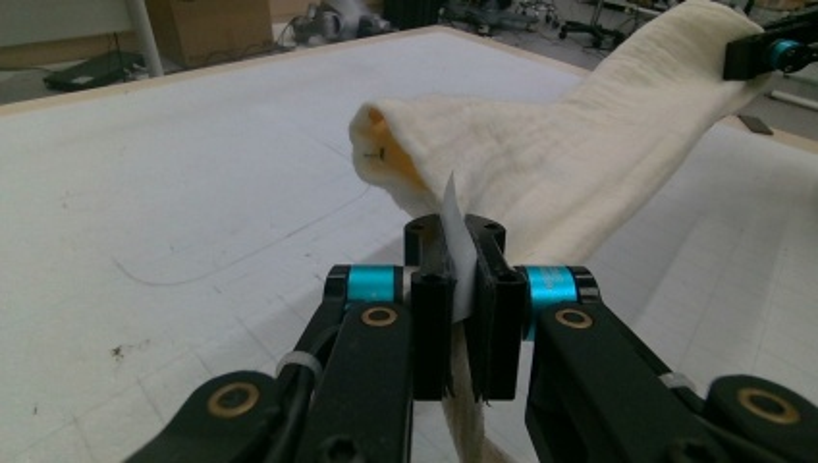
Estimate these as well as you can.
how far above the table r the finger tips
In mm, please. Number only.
69
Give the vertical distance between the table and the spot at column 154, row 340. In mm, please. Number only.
0
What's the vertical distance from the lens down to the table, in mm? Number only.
145
